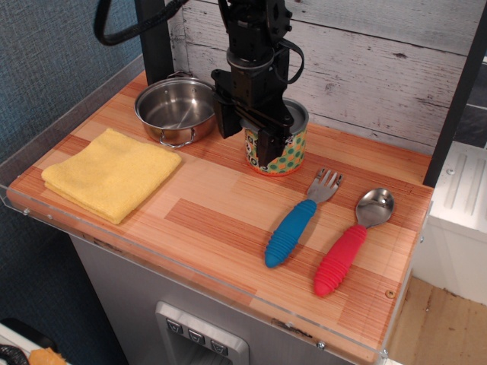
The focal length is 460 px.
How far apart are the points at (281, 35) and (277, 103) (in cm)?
6.1
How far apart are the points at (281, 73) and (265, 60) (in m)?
0.04
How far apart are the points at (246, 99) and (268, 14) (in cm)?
8.7
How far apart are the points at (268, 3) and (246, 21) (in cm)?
2.8
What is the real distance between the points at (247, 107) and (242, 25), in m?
0.08
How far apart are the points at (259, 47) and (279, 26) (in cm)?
2.2
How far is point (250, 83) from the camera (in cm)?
38.9
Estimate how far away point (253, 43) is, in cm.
36.3
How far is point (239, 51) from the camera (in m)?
0.38
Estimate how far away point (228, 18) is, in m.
0.36
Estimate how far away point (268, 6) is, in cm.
33.3
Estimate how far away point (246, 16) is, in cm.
35.8
